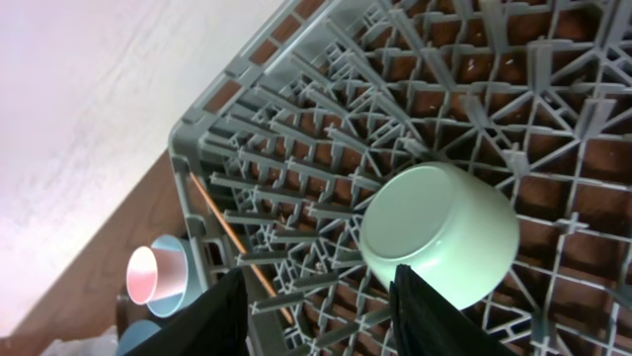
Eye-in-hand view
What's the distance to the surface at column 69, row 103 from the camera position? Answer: Around 47.2 cm
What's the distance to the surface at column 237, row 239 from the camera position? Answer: Around 40.6 cm
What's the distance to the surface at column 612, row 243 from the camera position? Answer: Around 24.6 cm
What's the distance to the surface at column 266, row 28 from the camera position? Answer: Around 36.2 cm
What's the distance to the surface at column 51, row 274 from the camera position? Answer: Around 80.9 cm
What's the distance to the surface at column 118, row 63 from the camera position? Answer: Around 45.6 cm
